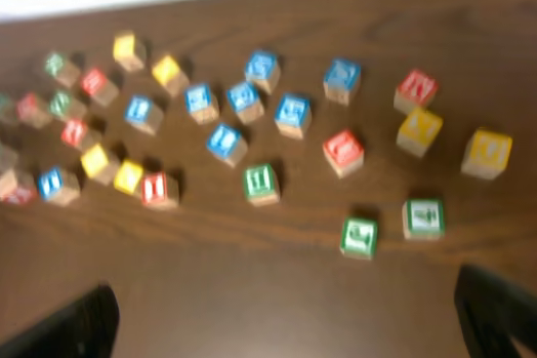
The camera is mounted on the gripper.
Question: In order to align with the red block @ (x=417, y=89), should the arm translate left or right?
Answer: right

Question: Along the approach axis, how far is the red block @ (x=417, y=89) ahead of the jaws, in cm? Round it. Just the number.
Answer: 27

